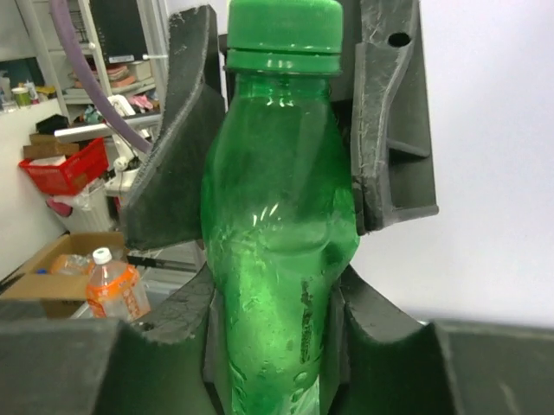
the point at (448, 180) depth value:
62 centimeters.
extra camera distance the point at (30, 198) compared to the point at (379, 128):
225 centimeters.
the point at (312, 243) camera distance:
10 centimeters.
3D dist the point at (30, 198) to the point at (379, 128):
274 centimeters.
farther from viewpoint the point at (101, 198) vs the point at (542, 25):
The point at (101, 198).
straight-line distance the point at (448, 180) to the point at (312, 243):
59 centimeters.
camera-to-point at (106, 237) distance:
148 centimeters.
